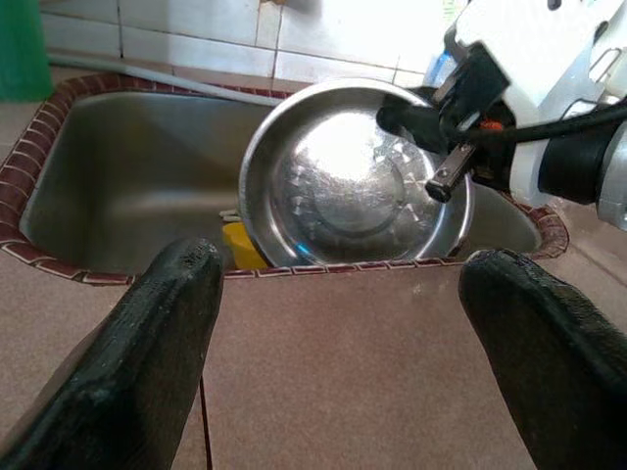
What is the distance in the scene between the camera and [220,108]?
1.484ft

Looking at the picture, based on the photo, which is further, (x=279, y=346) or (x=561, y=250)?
(x=561, y=250)

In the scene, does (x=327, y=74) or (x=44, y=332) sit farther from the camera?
(x=327, y=74)

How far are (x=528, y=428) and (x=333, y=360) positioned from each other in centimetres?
9.9

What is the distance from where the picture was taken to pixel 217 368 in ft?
0.495

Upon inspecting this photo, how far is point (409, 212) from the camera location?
27.5 centimetres

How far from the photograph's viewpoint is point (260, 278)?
0.653 ft

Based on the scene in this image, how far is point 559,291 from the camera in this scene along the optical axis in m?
0.074

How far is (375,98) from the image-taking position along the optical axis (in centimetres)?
24.6

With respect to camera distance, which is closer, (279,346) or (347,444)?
(347,444)

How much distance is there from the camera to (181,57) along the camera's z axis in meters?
0.489

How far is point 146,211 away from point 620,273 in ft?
1.514

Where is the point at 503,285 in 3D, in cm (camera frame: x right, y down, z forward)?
(4.0, 1.1, 8.4)

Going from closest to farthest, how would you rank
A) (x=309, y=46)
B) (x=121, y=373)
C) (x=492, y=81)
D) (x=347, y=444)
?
(x=121, y=373) → (x=347, y=444) → (x=492, y=81) → (x=309, y=46)

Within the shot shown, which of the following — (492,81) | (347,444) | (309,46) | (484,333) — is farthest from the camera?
(309,46)

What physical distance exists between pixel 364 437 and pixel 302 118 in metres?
0.196

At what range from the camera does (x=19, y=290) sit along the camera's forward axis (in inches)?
6.33

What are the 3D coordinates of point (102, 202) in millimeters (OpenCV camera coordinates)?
(-223, -35, 405)

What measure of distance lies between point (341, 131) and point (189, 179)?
0.909ft

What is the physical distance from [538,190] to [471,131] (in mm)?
43

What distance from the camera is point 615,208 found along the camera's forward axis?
6.19 inches

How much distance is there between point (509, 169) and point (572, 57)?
53 mm

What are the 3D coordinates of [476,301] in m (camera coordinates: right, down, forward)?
(0.039, 0.016, 0.095)
